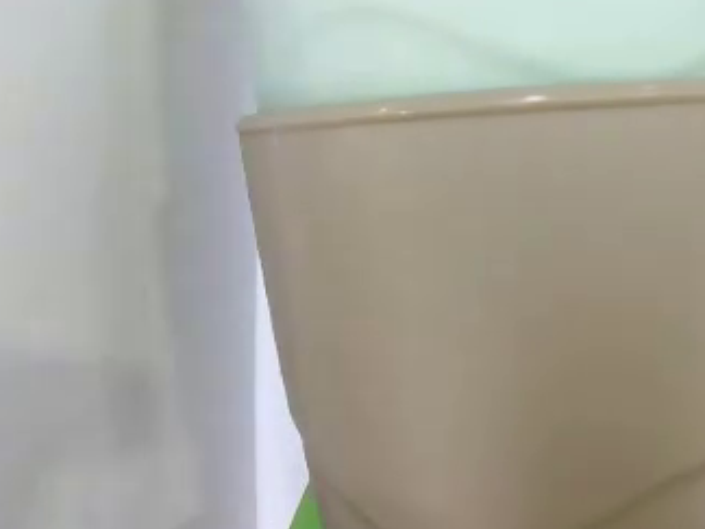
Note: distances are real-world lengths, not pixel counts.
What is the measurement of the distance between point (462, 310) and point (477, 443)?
1.4 cm

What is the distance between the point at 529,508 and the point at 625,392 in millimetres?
16

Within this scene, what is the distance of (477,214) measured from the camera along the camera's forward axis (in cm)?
6.8

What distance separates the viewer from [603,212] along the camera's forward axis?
66mm

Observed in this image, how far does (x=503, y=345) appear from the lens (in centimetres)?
7.1

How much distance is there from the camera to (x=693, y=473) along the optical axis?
2.96 inches

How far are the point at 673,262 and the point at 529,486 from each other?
2.7 centimetres

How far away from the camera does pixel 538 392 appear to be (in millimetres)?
72

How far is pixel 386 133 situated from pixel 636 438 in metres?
0.038

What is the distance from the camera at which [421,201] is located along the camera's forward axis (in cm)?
7.0

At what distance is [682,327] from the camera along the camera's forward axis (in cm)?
7.0

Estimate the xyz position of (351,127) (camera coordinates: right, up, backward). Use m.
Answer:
(0.000, 0.012, -0.071)

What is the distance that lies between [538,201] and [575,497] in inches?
1.23

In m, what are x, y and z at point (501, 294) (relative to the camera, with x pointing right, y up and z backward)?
(0.013, -0.003, -0.070)

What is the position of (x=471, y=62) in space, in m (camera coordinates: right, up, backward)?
(0.010, 0.018, -0.068)

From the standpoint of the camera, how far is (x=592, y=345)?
70 mm

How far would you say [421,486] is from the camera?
0.080m
